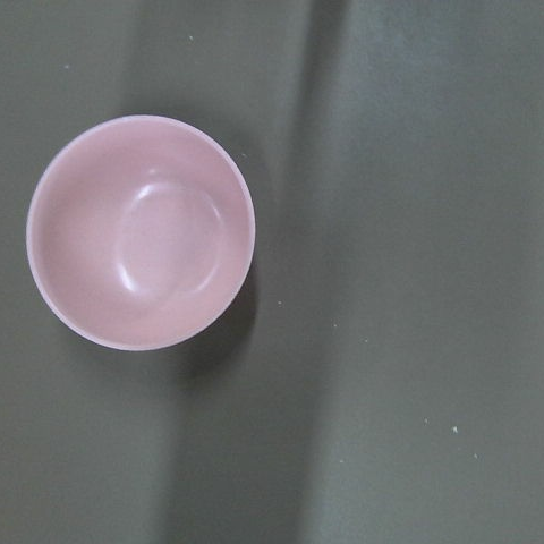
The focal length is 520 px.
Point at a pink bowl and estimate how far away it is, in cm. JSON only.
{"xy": [141, 226], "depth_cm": 35.5}
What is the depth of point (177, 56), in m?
0.367
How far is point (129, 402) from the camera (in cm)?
34.8
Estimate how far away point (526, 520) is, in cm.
32.2
